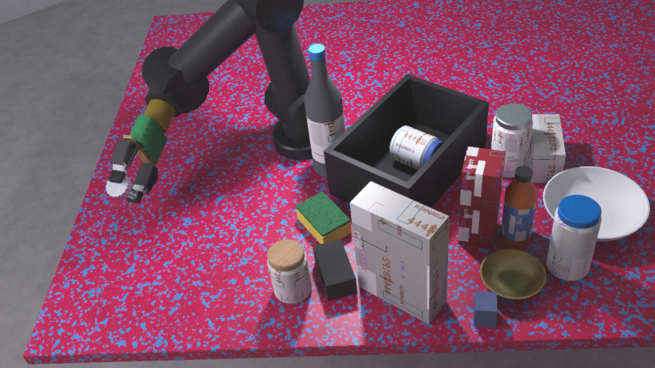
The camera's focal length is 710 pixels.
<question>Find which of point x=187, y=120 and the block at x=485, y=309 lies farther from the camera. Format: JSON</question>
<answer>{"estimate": "point x=187, y=120"}</answer>
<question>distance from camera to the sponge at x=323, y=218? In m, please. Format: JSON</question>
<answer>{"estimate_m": 1.38}</answer>
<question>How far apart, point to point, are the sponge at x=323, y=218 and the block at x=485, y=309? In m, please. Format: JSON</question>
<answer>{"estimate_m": 0.36}</answer>
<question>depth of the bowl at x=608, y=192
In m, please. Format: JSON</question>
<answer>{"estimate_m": 1.40}</answer>
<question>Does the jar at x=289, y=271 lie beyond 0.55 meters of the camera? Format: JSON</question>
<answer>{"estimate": true}</answer>
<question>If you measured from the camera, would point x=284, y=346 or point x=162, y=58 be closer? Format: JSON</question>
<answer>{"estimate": "point x=284, y=346"}</answer>
